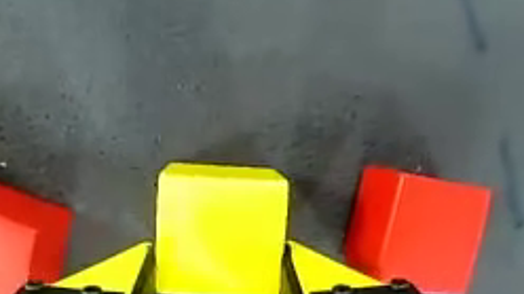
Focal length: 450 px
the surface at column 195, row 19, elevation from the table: 0.0 cm
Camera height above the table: 13.0 cm
